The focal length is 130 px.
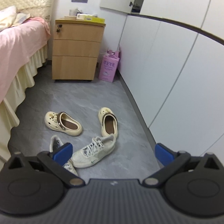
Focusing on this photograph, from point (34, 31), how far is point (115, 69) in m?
0.84

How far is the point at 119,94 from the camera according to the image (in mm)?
1184

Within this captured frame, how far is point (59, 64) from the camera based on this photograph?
987mm

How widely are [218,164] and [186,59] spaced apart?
23.60 inches

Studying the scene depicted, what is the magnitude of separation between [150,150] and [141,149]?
60 millimetres

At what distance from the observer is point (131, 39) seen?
1.06 metres

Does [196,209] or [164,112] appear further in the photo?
[164,112]

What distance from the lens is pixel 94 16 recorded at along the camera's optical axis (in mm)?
862

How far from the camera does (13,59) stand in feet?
1.50

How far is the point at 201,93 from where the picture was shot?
43.7 cm

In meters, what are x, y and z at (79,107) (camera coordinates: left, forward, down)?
(0.244, 0.939, -0.032)

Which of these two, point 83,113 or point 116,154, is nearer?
point 116,154

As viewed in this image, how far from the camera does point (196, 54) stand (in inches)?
17.46

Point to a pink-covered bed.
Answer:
(3,57)

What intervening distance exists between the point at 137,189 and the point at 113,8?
1.54 metres

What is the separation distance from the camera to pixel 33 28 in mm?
660

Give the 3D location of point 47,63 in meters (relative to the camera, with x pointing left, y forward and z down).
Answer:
(0.764, 1.314, -0.567)

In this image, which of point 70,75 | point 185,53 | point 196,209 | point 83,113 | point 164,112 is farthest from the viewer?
point 70,75
